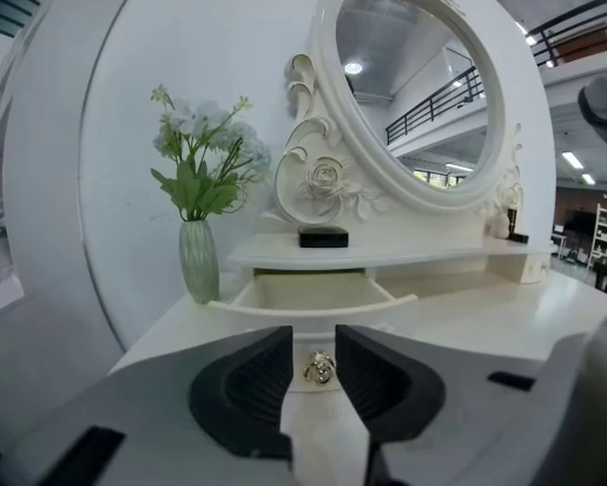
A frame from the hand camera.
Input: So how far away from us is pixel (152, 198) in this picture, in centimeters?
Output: 33.2 cm.
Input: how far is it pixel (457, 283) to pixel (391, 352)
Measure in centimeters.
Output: 36.8 cm.
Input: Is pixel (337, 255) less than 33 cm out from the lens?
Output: Yes.
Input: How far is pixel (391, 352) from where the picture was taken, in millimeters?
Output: 61 mm.
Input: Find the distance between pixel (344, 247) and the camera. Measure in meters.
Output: 0.225 m.
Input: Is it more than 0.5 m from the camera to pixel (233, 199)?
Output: No.
